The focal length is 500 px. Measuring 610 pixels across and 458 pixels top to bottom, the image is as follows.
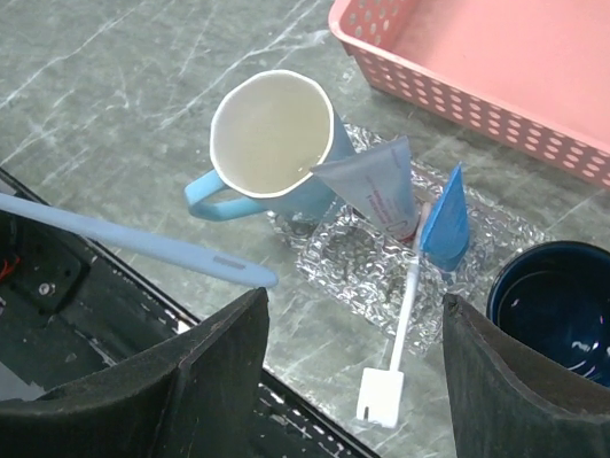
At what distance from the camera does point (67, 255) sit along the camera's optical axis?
0.472 metres

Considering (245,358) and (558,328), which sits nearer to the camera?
(245,358)

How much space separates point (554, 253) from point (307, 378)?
0.209 metres

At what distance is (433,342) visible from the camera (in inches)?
14.34

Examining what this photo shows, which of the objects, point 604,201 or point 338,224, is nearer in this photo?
point 338,224

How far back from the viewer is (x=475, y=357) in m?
0.093

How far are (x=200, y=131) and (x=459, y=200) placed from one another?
289 mm

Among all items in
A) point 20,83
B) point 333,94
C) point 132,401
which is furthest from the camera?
point 20,83

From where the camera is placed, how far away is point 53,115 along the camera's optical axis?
524 millimetres

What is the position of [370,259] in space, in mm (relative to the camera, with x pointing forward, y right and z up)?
(319, 43, -20)

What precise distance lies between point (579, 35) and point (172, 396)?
1.369 ft

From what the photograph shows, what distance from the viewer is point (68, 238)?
481 mm

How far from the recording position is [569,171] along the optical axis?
34.7 centimetres

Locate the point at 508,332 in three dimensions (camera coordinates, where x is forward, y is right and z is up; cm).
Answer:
(33.6, 14.5, -7.3)

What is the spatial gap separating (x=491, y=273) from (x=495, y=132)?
0.106 metres

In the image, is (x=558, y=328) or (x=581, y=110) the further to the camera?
(x=581, y=110)

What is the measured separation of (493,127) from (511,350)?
0.967ft

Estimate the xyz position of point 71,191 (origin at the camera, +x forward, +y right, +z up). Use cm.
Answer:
(49.7, -21.5, 3.5)

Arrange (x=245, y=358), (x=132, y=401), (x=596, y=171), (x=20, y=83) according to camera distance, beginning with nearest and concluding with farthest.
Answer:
(x=132, y=401) < (x=245, y=358) < (x=596, y=171) < (x=20, y=83)

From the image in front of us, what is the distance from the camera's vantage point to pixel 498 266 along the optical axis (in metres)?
0.358

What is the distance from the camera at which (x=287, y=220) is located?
0.422 meters

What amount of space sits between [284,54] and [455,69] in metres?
0.154

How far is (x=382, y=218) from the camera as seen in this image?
305mm
